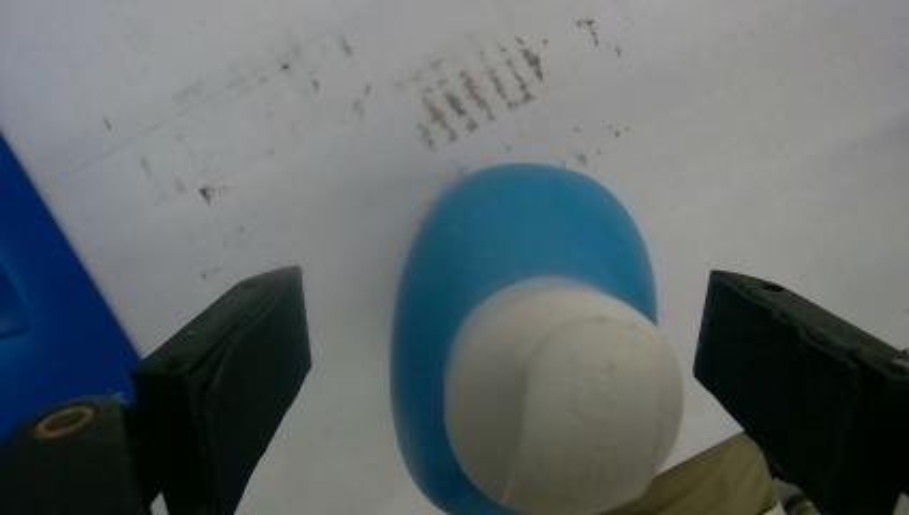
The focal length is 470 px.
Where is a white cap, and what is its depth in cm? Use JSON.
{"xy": [562, 380], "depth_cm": 5.4}
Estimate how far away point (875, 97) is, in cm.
24.8
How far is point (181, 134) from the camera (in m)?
0.234
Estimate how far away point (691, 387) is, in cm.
26.5
